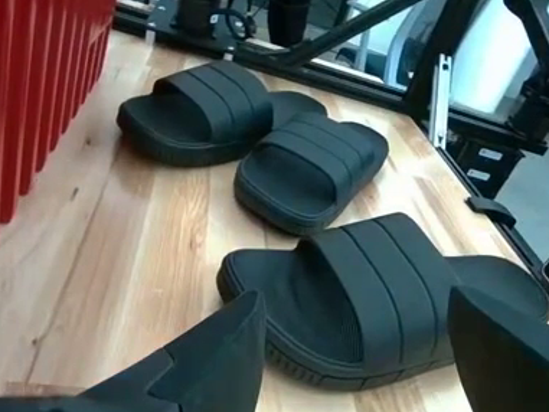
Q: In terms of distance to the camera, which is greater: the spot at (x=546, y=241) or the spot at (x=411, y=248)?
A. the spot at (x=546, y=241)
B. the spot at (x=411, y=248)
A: A. the spot at (x=546, y=241)
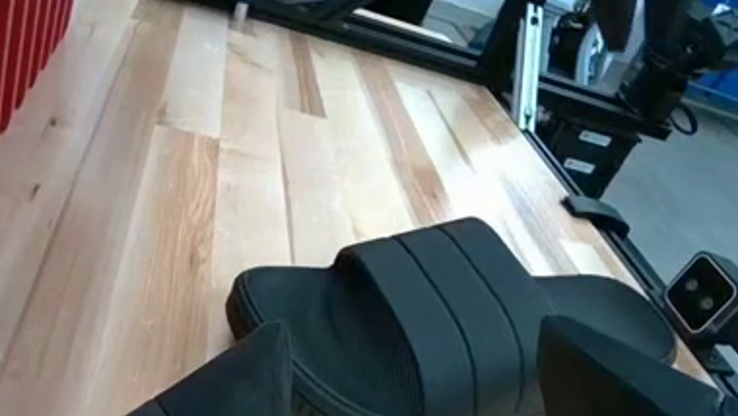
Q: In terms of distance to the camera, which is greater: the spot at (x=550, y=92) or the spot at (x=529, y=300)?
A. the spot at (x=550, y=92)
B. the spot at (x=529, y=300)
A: A. the spot at (x=550, y=92)
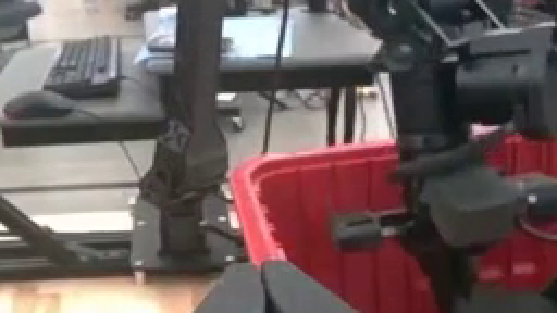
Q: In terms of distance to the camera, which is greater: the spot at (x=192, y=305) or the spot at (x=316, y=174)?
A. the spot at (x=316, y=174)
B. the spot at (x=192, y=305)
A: B. the spot at (x=192, y=305)
